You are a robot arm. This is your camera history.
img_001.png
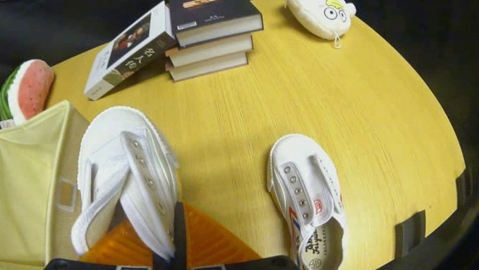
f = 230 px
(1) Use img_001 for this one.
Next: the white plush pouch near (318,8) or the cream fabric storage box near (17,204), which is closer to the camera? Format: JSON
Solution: {"value": "cream fabric storage box"}
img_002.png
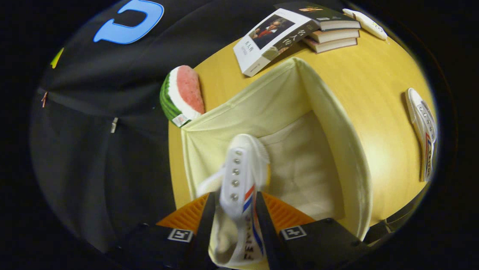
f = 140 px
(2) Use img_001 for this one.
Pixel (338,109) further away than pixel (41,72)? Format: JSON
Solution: {"value": false}
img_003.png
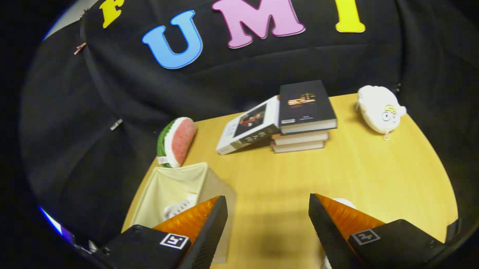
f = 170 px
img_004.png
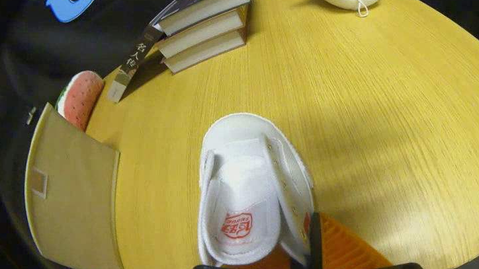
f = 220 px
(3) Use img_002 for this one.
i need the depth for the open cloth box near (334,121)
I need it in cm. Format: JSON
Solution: {"value_cm": 12.8}
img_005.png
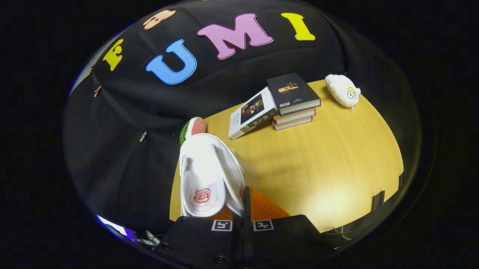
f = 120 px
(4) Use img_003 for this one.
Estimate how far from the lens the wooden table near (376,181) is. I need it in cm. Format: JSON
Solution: {"value_cm": 31.0}
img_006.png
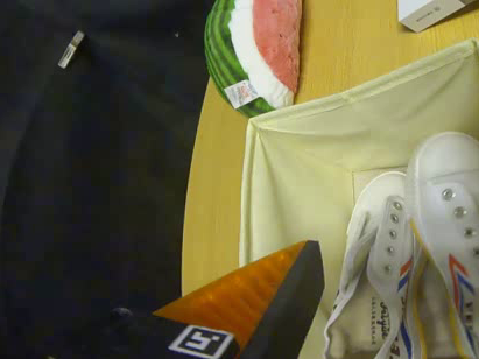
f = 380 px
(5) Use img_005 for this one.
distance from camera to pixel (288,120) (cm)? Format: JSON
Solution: {"value_cm": 45.4}
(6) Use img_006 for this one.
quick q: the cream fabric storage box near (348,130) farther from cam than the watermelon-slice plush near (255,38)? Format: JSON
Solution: {"value": false}
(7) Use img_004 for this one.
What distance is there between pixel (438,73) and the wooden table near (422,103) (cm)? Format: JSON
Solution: {"value_cm": 6.3}
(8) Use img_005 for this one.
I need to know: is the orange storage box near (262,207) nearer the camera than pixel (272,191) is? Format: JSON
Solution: {"value": true}
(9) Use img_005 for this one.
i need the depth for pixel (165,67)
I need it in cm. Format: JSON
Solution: {"value_cm": 52.1}
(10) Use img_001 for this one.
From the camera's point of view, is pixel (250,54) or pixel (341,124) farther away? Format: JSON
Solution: {"value": "pixel (250,54)"}
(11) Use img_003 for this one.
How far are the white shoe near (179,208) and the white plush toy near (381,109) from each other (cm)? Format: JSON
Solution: {"value_cm": 69.2}
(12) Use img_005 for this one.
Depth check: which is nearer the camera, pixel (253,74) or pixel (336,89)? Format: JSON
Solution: {"value": "pixel (336,89)"}
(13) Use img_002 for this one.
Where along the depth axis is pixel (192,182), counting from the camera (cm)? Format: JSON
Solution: {"value_cm": 17.7}
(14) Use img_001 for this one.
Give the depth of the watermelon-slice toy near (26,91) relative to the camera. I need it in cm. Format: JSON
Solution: {"value_cm": 39.6}
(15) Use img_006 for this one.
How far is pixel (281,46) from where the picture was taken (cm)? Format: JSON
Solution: {"value_cm": 48.9}
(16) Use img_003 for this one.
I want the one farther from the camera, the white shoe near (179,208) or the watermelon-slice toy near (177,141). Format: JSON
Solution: {"value": "watermelon-slice toy"}
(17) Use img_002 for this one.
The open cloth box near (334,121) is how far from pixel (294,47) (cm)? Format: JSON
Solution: {"value_cm": 35.0}
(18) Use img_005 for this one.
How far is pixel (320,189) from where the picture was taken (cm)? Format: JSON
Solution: {"value_cm": 30.1}
